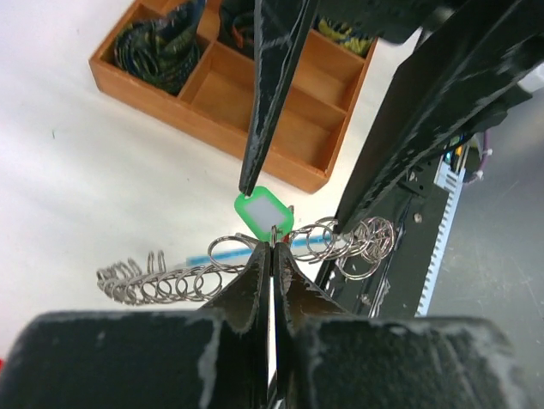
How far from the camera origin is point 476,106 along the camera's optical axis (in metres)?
0.09

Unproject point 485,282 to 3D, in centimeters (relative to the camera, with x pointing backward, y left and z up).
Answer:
(-42.1, -27.3, -10.0)

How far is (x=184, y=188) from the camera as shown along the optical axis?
0.35 meters

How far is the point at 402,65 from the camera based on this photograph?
116mm

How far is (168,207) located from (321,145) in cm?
19.2

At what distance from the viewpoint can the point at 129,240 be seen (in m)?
0.33

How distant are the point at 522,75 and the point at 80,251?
13.42 inches

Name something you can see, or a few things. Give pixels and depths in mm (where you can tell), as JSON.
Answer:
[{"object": "brown wooden divided tray", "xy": [196, 127], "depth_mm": 350}, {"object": "keyring", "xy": [170, 277]}]

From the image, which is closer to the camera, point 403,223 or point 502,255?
point 403,223

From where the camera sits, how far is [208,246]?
343 millimetres

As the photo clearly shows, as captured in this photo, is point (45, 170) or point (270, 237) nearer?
point (270, 237)

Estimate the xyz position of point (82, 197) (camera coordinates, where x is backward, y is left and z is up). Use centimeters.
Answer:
(-32.4, 18.3, 0.7)

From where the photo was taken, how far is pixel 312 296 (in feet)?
0.28

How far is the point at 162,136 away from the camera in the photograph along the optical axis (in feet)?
1.19

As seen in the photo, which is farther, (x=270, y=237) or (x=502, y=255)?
(x=502, y=255)

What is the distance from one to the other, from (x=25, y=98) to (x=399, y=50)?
489 millimetres

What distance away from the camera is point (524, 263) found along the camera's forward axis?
1.467ft

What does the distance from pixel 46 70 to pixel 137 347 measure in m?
0.42
